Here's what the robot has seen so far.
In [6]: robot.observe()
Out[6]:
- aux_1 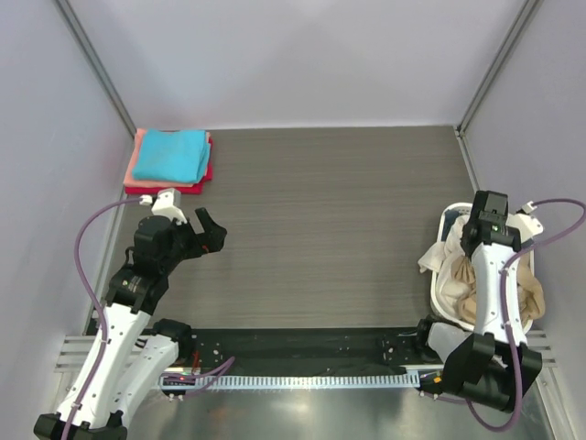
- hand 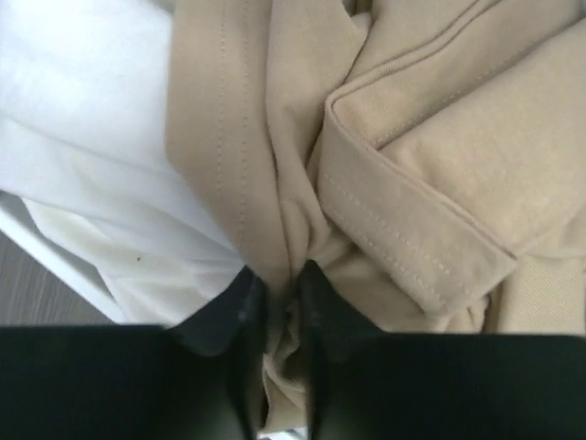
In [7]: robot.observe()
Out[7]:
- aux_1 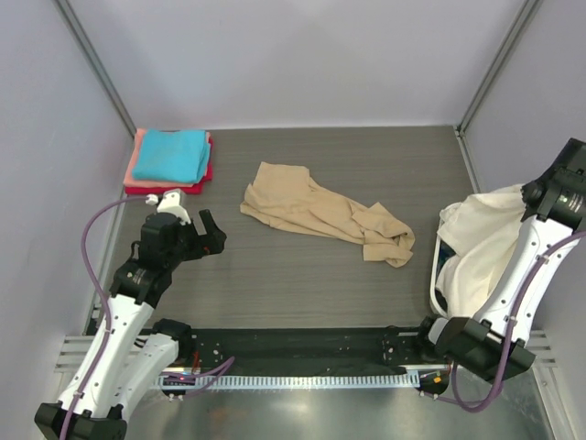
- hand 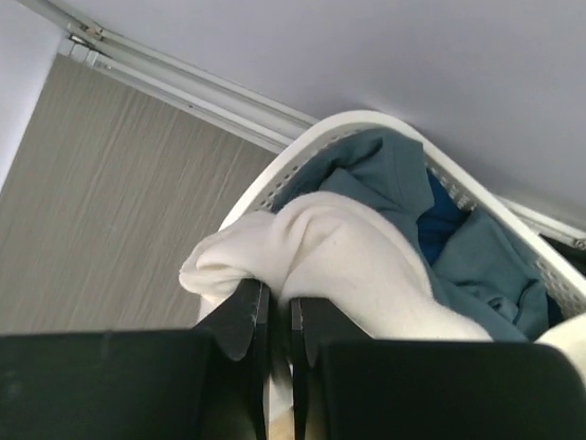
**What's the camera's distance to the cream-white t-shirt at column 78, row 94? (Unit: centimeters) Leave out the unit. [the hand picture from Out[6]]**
14.1

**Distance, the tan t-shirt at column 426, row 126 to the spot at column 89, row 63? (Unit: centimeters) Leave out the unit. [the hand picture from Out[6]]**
11.3

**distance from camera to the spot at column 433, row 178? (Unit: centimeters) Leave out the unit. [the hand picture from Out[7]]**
35.7

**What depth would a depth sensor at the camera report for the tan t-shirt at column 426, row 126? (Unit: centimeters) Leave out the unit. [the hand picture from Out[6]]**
12.3

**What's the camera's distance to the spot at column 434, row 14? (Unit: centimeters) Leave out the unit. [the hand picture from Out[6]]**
13.0

